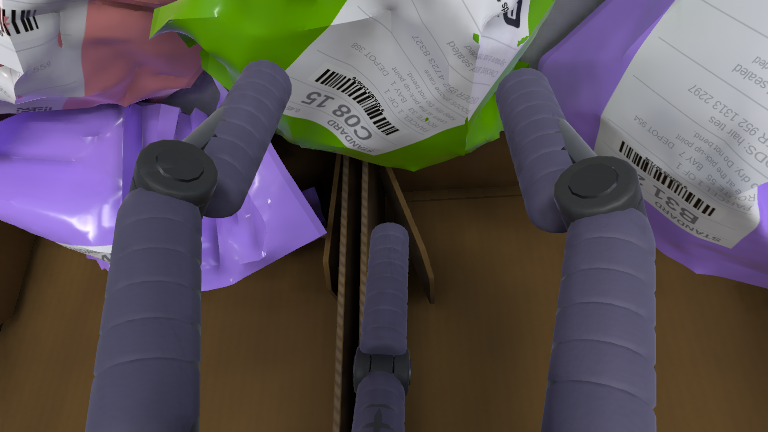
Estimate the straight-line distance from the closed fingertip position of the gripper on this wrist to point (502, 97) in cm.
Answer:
3.6

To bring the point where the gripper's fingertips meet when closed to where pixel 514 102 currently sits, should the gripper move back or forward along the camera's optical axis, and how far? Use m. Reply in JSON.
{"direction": "back", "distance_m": 0.022}

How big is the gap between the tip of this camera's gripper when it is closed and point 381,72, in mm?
72

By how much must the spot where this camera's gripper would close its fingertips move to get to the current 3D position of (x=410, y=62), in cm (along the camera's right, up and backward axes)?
(0.8, 4.5, -4.6)

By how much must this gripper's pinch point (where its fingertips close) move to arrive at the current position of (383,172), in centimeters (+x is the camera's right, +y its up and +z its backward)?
(-0.2, 1.5, -17.2)

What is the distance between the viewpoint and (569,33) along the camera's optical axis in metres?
0.22

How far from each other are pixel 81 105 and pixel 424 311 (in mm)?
243

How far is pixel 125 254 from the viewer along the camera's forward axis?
0.07 m

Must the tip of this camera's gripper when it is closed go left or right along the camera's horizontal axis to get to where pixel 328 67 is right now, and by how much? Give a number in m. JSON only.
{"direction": "left", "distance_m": 0.024}

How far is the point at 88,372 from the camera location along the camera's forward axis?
1.092ft

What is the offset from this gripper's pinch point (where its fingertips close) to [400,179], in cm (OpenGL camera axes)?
(1.1, 1.4, -21.8)

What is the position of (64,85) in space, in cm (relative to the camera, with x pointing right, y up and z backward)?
(-13.3, 5.4, -18.6)

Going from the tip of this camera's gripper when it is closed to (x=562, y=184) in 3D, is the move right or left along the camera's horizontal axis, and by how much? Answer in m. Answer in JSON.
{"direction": "right", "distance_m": 0.031}

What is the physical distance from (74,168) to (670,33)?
299 millimetres

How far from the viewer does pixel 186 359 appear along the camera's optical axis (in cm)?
6.4

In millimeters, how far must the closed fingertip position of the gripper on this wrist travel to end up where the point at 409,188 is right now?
232

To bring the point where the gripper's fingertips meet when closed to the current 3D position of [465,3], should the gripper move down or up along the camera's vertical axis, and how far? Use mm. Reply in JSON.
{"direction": "up", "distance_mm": 54}

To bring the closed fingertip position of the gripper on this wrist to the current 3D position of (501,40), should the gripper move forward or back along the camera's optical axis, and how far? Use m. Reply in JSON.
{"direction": "forward", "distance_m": 0.037}

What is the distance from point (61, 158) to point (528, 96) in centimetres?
26.4

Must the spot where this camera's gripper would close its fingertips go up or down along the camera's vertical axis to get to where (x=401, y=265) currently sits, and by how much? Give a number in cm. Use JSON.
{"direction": "down", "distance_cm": 3.1}
